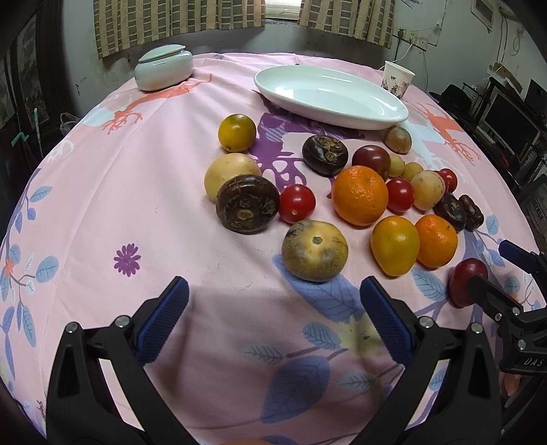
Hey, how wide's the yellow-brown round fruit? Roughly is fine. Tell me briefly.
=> About 4 cm, judging by the image.
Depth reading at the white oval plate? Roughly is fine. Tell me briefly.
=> It's roughly 32 cm from the lens.
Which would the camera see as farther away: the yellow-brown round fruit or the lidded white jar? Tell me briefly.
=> My answer is the lidded white jar.
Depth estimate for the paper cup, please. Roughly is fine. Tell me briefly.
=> About 31 cm.
